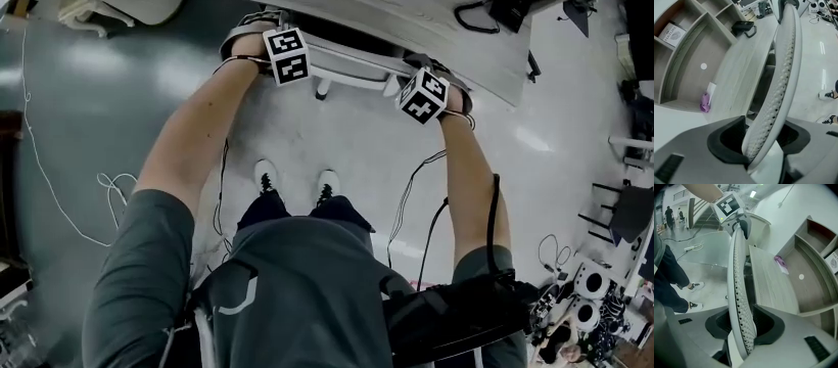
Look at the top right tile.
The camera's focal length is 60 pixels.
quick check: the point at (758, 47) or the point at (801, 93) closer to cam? The point at (758, 47).
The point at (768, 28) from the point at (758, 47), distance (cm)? 19.3 cm.
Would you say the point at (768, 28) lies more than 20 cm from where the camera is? Yep.
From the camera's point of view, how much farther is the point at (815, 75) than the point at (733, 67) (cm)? 15.7 cm.
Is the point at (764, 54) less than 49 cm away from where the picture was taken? Yep.
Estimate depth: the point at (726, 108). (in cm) 35.6 cm.
